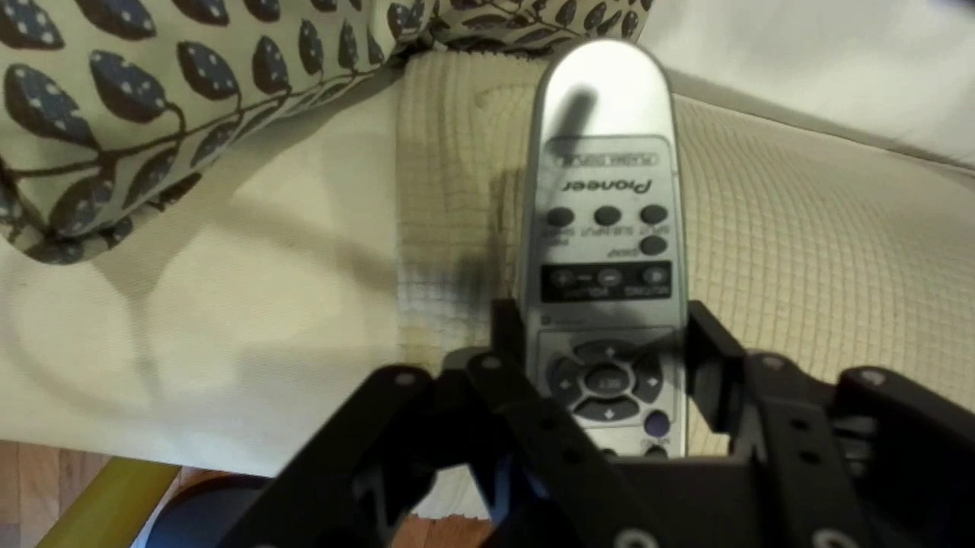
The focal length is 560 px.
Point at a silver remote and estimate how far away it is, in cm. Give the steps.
Pixel: (608, 244)
Opposite edges: (523, 248), (685, 249)
Apparent span = √((685 − 523)² + (249 − 248)²) = 162 px
Actual span ≈ 4.3 cm
Distance from the camera = focal length × actual span ÷ apparent span = 560 × 4.3 ÷ 162 = 14.9 cm
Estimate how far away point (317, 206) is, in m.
0.212
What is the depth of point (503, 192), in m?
0.222
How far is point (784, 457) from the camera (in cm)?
8.7
